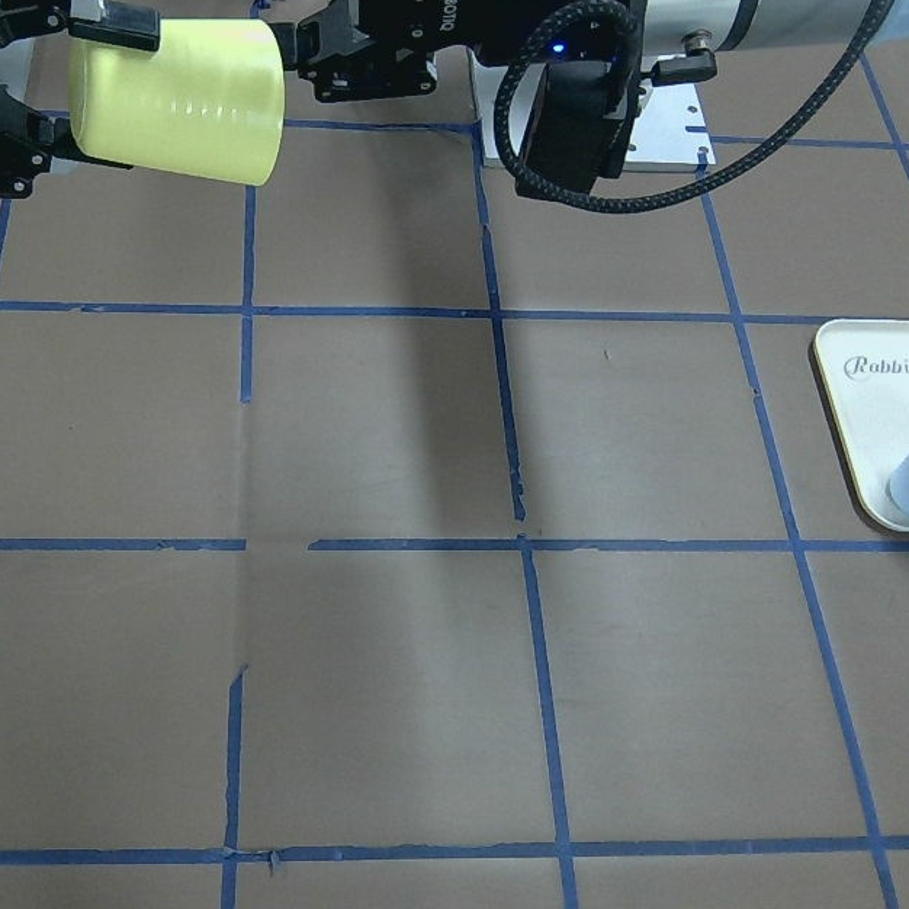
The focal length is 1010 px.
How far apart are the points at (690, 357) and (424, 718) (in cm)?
43.5
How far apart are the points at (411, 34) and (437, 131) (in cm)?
67.6
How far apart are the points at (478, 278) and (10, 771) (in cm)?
60.7
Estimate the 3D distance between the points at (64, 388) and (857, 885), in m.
0.747
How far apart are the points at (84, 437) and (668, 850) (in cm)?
57.5
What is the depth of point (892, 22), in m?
0.412
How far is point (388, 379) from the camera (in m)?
0.940
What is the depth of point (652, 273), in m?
1.018
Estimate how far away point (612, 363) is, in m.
0.957
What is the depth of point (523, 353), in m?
0.962
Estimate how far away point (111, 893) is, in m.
0.718
